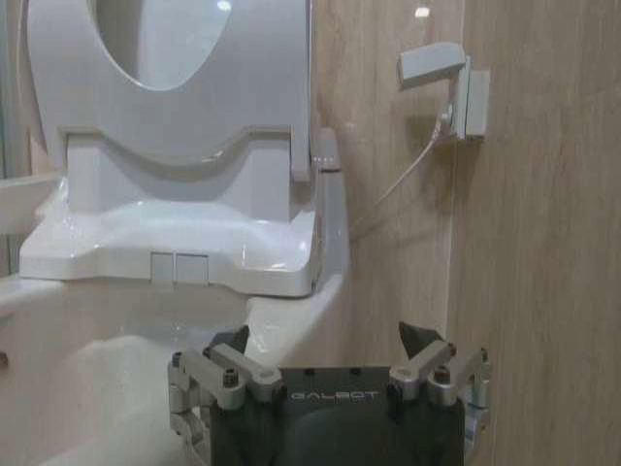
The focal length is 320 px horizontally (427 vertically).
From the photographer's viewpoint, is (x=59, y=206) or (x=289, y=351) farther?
(x=59, y=206)

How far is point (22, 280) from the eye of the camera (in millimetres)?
398

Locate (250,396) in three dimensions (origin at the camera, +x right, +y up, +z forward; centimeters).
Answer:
(-2.4, -4.6, 12.3)

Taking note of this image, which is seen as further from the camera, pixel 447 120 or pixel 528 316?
pixel 447 120

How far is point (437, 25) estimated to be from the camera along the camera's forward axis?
0.676 m

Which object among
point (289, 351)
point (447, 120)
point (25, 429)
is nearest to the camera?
point (289, 351)

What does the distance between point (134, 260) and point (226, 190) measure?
0.140 meters

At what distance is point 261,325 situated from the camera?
31.3cm

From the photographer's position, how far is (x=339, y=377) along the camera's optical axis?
133 mm

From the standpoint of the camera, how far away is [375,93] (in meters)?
0.706

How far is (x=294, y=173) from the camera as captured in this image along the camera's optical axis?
1.305ft

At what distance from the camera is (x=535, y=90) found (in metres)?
0.413

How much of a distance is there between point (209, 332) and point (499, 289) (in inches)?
17.71

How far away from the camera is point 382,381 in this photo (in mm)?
130

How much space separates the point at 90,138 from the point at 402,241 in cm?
61.5

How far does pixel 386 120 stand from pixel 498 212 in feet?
0.978

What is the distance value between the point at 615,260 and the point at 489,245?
9.92 inches

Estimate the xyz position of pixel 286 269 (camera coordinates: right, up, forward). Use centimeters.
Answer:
(-3.0, -2.6, 38.3)

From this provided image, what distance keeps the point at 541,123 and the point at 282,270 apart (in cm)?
36.2

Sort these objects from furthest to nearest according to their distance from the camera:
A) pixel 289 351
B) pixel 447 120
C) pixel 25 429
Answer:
pixel 447 120 → pixel 25 429 → pixel 289 351

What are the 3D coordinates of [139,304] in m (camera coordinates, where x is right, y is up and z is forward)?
(-0.243, -0.067, 0.440)

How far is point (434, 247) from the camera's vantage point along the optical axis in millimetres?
730
